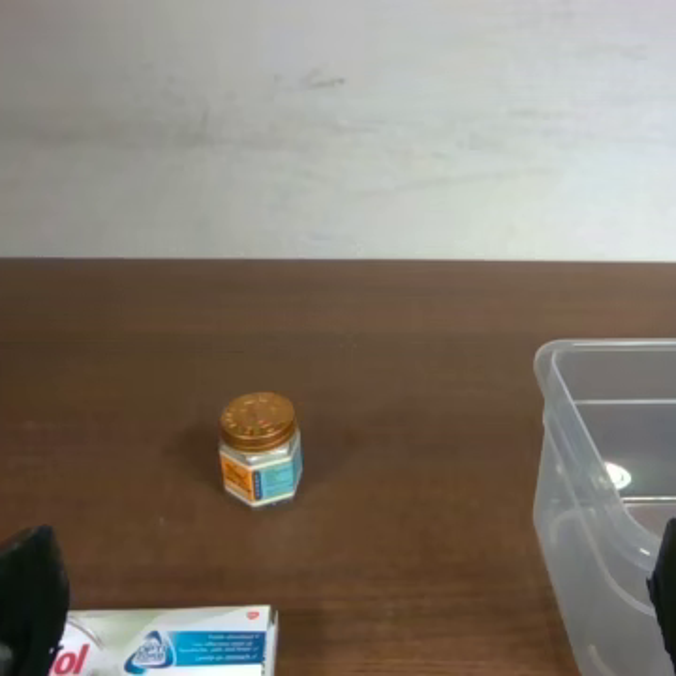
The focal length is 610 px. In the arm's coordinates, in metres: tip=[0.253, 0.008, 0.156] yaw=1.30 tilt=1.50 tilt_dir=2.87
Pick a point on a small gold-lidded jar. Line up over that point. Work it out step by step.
Small gold-lidded jar: pixel (261, 438)
Spot straight below the gripper: below the picture
Error right in the picture ≈ -0.053 m
Error up in the picture ≈ 0.184 m
Picture right, in the arm's axes = (cos(yaw), sin(yaw)) = (cos(1.30), sin(1.30)) = (0.267, 0.964)
Picture up, in the arm's axes = (-sin(yaw), cos(yaw)) = (-0.964, 0.267)
Move = error right × picture right + error up × picture up = -0.053 × (0.267, 0.964) + 0.184 × (-0.964, 0.267) = (-0.192, -0.002) m
Target = tip + move = (0.253, 0.008) + (-0.192, -0.002) = (0.061, 0.006) m
Length of the move = √((-0.192)² + (-0.002)²) = 0.192 m
Lined up already (within 0.02 m)? 0.192 ≥ 0.02, so no
